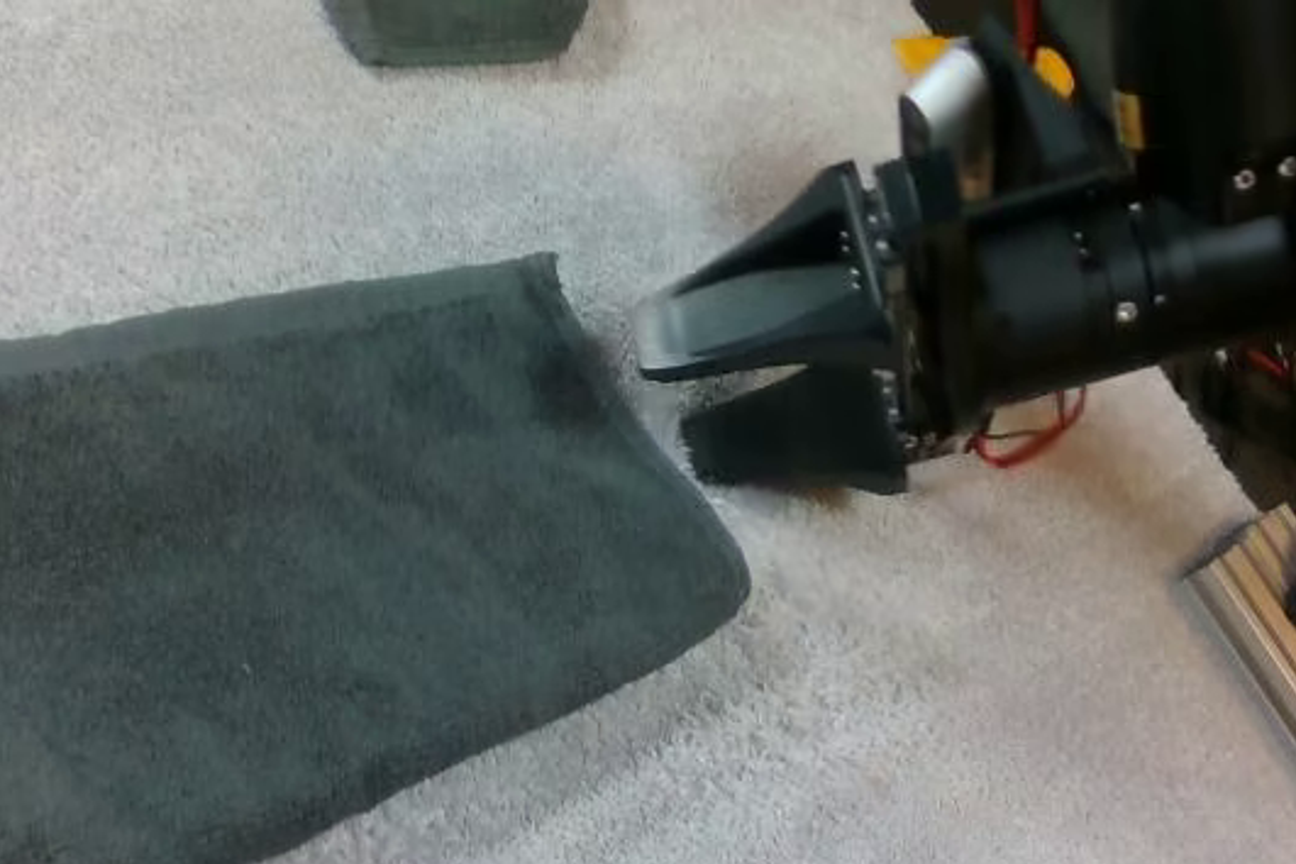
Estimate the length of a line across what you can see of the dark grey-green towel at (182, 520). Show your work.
Actual size ≈ 14.1 cm
Edges: (107, 328), (306, 834)
Apparent size = √((306 − 107)² + (834 − 328)²) = 544 px
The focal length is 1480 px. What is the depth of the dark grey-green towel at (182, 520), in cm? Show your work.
Distance = focal length × actual size ÷ apparent size = 1480 × 14.1 ÷ 544 = 38.4 cm
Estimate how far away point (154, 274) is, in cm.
39.9
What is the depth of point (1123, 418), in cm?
62.5
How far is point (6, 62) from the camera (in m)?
0.40
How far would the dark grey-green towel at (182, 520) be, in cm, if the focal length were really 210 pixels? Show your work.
Distance = focal length × actual size ÷ apparent size = 210 × 14.1 ÷ 544 = 5.4 cm
